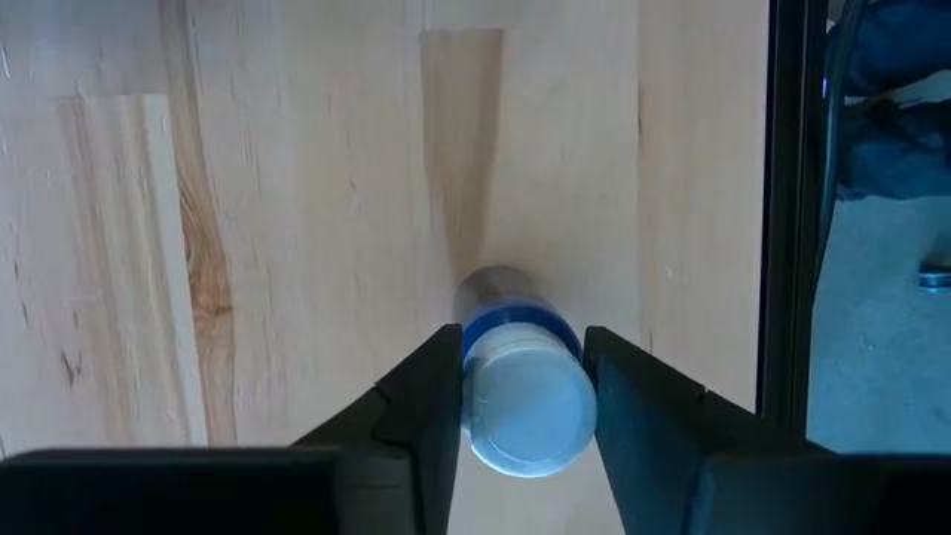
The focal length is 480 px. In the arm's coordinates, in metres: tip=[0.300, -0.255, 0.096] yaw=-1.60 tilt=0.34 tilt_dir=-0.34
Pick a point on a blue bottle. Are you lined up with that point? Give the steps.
Blue bottle: at (519, 401)
Where the gripper would land: (523, 355)
Gap right in the image ≈ -0.004 m
Gap up in the image ≈ -0.006 m
Image right, in the arm's axes = (cos(yaw), sin(yaw)) = (cos(-1.60), sin(-1.60)) = (-0.029, -1.000)
Image up, in the arm's axes = (-sin(yaw), cos(yaw)) = (1.000, -0.029)
Move = gap right · image right + gap up · image up = -0.004 · (-0.029, -1.000) + (-0.006) · (1.000, -0.029) = (-0.006, 0.004) m
Target = tip + move = (0.300, -0.255) + (-0.006, 0.004) = (0.294, -0.251) m
Length of the move = √((-0.006)² + 0.004²) = 0.007 m
Lined up (within 0.02 m)? 0.007 < 0.02, so yes
